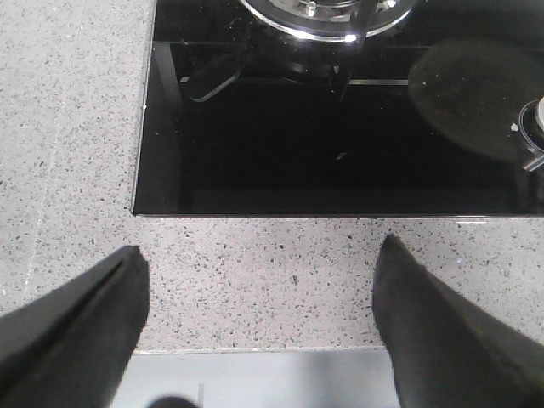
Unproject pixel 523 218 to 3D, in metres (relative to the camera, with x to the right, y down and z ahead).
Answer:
(0.179, 0.024, 0.301)

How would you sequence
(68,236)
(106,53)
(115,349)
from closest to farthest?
1. (115,349)
2. (68,236)
3. (106,53)

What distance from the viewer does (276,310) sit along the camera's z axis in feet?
0.87

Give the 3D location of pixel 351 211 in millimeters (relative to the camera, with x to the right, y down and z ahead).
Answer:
(55, 18, 291)

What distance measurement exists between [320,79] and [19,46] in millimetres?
242

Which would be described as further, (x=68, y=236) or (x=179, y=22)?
(x=179, y=22)

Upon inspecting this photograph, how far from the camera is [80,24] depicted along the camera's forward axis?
349 mm

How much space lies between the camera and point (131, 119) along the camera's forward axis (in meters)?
0.32

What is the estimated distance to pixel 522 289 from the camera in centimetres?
28.2

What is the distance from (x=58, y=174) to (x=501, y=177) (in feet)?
1.04

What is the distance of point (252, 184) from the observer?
295 mm

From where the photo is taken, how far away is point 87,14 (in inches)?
13.91

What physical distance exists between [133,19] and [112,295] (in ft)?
1.05

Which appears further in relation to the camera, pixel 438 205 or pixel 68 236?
pixel 438 205

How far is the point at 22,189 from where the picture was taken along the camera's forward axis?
287 mm

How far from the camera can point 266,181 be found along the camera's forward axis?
0.972 feet

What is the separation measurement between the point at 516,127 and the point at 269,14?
0.705 ft

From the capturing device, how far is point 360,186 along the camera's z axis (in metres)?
0.30

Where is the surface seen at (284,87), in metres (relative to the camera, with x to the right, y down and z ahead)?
(0.009, -0.077, 0.329)

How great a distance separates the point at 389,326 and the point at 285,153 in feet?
0.69

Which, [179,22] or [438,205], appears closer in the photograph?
[438,205]

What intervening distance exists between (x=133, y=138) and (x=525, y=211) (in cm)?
28.8

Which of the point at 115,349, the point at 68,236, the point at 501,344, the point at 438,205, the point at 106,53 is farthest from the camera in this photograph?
the point at 106,53
